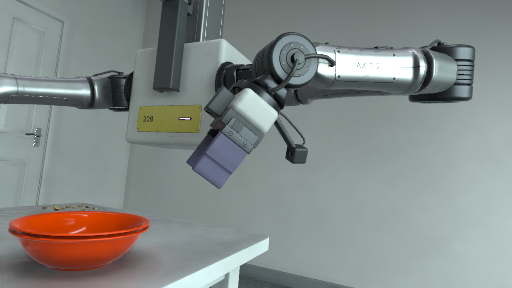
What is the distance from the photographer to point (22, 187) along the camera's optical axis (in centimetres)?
227.0

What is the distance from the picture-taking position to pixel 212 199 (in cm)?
269.2

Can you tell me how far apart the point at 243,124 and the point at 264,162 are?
2.191 m

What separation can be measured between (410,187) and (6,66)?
302.5 cm

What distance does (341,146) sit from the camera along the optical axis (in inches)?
89.68

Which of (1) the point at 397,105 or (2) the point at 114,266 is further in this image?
(1) the point at 397,105

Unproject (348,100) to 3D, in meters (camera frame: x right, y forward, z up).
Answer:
(0.719, 2.296, 0.338)

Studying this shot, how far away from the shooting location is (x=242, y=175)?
2.596 m

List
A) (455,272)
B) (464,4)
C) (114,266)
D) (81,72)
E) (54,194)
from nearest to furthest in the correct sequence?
(114,266), (455,272), (464,4), (54,194), (81,72)

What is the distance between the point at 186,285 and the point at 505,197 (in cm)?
221.4

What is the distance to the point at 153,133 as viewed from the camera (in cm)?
78.4

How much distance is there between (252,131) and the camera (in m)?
0.345

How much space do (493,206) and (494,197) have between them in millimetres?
57

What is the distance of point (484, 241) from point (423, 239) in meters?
0.336

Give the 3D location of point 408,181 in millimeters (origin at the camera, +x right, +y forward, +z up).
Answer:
(1066, 2064, -262)

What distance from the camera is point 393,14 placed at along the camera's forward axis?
7.326ft

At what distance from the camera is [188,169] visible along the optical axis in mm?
2838

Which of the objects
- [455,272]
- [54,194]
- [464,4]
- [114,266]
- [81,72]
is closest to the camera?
[114,266]

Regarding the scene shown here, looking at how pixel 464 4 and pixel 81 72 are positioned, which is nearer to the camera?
pixel 464 4

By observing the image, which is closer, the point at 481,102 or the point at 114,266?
the point at 114,266

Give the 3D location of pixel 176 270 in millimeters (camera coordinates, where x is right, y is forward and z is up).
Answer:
(-99, 368, -158)

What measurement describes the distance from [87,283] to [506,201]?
2.315 m

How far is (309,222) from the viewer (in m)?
2.311
